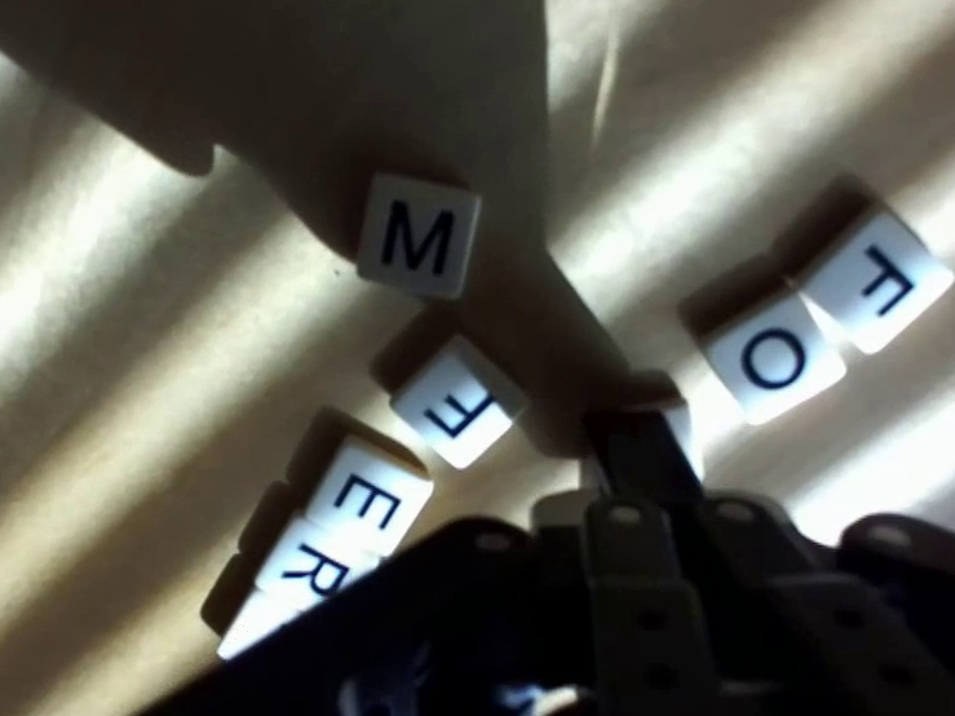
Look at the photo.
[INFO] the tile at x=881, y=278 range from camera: 15.7 cm
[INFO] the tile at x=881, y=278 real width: 1.8 cm
